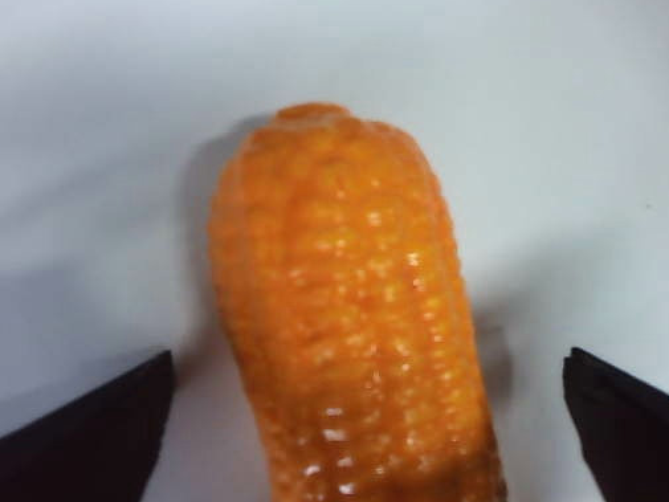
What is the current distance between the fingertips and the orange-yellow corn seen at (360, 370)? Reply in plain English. The gap from the gripper tips to the orange-yellow corn seen at (360, 370) is around 29 millimeters.
